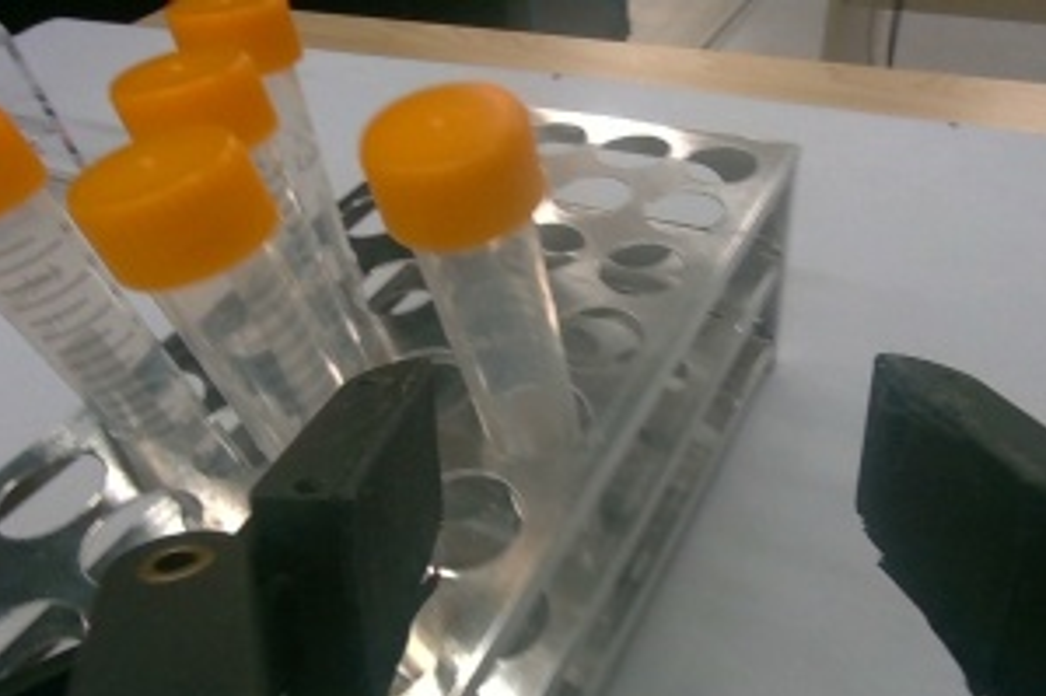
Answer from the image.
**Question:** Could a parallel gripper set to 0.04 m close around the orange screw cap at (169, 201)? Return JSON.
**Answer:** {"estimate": true}

